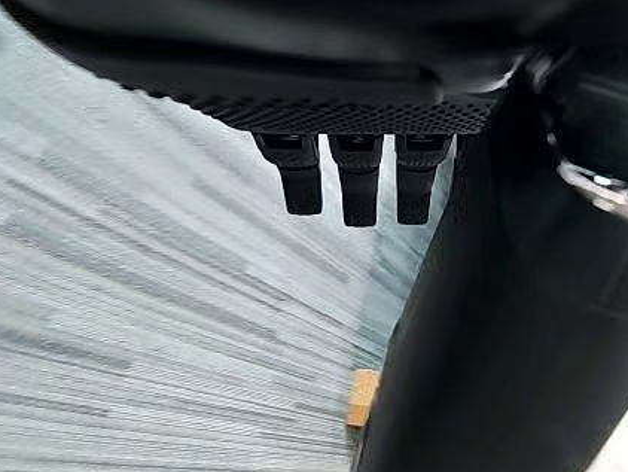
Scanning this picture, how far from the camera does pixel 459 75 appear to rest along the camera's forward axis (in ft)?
0.19

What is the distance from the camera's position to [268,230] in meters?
0.90

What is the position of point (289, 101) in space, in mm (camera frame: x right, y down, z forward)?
(-4, -22, 76)

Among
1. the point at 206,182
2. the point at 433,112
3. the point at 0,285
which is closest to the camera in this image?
the point at 433,112

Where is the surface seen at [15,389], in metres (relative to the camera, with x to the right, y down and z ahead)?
(-0.341, 0.177, 0.602)

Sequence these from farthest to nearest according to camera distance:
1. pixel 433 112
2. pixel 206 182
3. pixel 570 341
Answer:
pixel 206 182 > pixel 433 112 > pixel 570 341

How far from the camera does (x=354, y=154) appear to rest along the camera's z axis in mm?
156

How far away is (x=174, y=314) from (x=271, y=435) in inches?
12.48

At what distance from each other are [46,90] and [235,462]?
0.64m

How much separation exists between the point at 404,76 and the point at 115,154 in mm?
692

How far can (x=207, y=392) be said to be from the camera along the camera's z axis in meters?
0.80

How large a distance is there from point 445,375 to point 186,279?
0.75 m

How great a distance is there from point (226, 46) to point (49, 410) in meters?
0.69

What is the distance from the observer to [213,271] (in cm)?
81.1

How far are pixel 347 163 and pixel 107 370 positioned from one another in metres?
0.63

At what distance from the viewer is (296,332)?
94.4 cm

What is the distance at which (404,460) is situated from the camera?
0.215 feet

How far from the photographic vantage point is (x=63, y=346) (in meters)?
0.64

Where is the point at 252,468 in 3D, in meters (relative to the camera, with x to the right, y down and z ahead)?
(-0.105, 0.414, 0.858)

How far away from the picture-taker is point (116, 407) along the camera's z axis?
0.69 meters

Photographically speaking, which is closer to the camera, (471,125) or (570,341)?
(570,341)

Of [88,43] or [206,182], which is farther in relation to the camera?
[206,182]

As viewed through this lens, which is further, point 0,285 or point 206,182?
point 206,182
